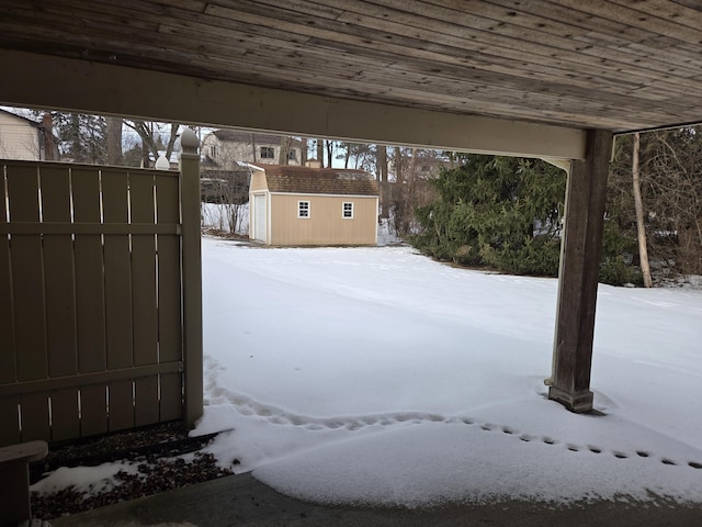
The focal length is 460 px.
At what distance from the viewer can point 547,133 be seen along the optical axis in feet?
11.7

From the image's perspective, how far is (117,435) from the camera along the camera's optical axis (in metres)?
3.02

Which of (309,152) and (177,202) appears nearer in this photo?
(177,202)

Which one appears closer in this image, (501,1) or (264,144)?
(501,1)

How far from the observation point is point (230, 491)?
2.55 m

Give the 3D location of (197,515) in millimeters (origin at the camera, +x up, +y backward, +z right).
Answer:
(-1274, -2346, -775)

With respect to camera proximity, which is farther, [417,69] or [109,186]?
[109,186]

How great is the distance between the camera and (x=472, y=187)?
46.3ft

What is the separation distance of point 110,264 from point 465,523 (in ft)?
8.35

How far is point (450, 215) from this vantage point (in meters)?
14.7

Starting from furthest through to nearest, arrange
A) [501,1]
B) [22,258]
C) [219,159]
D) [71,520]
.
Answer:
[219,159] > [22,258] > [71,520] > [501,1]

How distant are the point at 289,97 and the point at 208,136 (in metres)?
30.7

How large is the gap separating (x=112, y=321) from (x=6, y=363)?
23.2 inches

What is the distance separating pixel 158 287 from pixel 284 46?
183cm

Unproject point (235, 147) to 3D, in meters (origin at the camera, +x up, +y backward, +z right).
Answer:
(8.03, -32.16, -8.03)

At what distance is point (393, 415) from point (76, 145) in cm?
1549

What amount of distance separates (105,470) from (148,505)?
472 millimetres

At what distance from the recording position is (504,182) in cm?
1359

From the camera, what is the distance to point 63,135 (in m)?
14.5

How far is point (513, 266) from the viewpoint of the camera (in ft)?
42.5

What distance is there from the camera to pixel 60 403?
112 inches

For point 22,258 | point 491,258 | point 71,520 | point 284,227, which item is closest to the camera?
point 71,520

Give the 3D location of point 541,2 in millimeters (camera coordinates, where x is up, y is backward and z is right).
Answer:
(924, -1643, 675)
